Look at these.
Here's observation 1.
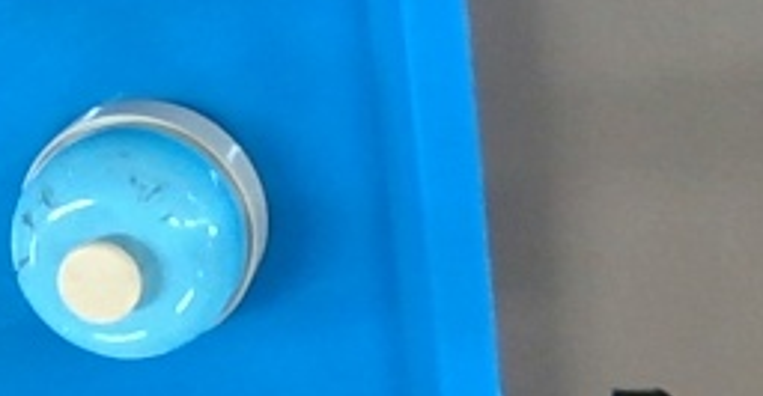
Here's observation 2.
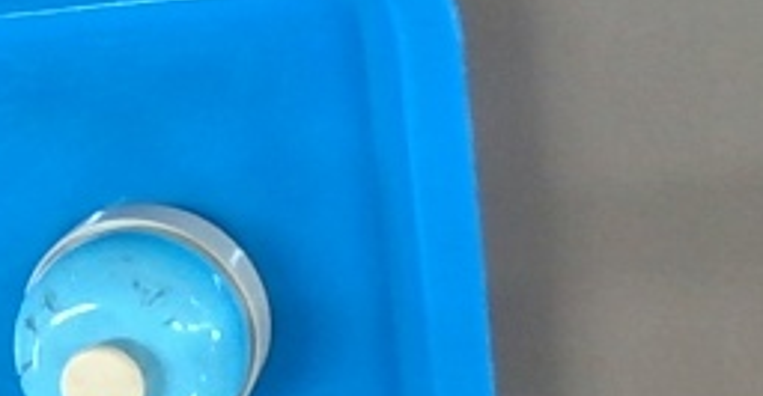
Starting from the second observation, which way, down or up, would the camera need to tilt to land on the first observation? Down
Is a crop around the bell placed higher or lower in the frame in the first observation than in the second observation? Higher
